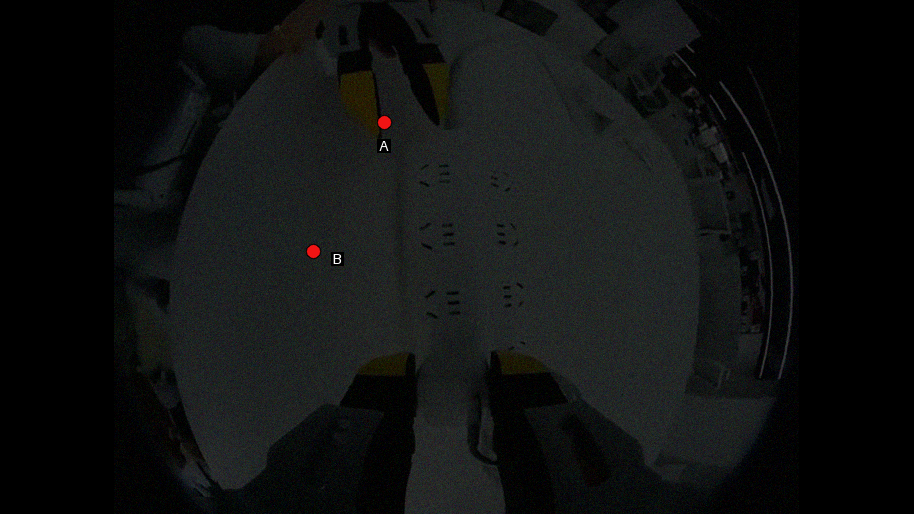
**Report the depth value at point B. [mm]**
Estimated at 150 millimeters.

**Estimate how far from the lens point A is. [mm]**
About 181 millimeters.

